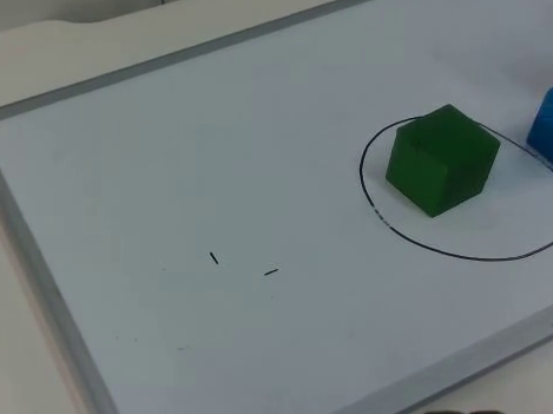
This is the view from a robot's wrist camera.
<question>For the black drawn circle to come early in a sideways sweep across the picture, which side should the sweep start on, left or right?</question>
<answer>right</answer>
<question>Which side, left or right, should the arm veer to avoid clipping the black drawn circle?</question>
<answer>left</answer>
